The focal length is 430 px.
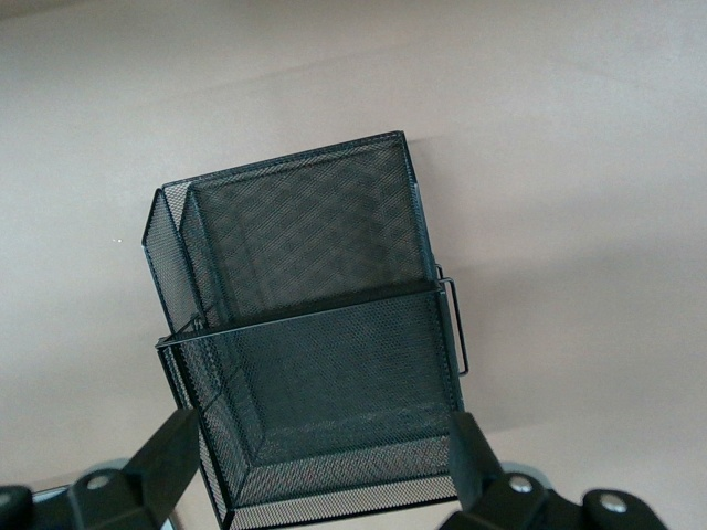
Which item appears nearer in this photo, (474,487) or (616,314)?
(474,487)

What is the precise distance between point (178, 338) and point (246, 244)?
157mm

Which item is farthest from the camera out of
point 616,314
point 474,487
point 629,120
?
point 616,314

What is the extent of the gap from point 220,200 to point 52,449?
419 millimetres

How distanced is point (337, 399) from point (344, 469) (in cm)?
9.9

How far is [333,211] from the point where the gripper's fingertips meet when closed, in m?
0.34

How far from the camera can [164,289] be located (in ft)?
1.26

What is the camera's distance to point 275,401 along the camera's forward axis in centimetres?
53.5

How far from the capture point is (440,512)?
56.6 cm

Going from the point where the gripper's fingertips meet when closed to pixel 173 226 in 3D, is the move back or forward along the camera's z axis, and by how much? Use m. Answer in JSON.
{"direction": "forward", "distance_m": 0.262}

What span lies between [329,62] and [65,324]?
450 millimetres

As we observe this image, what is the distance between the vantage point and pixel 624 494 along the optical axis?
9.8 cm

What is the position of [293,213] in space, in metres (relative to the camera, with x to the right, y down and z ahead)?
(-0.072, -0.060, 0.486)

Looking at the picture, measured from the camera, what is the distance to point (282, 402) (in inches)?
21.07

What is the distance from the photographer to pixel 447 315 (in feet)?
1.21

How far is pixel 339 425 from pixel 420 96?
1.309 feet

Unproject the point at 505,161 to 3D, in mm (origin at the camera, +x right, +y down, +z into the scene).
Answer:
(164, -116, 469)

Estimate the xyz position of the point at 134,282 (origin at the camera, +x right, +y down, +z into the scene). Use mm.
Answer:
(-269, 19, 515)

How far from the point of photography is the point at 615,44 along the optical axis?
44.0 cm

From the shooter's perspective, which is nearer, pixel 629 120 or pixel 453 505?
pixel 629 120

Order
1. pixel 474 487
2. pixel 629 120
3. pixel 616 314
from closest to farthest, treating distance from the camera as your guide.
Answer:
pixel 474 487 < pixel 629 120 < pixel 616 314

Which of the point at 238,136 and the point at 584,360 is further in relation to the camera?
the point at 584,360

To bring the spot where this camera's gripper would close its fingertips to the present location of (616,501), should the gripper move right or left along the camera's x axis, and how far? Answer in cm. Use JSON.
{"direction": "right", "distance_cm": 6.9}

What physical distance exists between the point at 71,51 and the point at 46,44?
2.7 cm

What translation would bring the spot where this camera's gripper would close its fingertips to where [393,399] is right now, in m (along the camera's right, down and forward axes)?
(0.057, 0.104, 0.363)

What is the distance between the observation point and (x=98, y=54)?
1.516ft

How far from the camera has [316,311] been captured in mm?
352
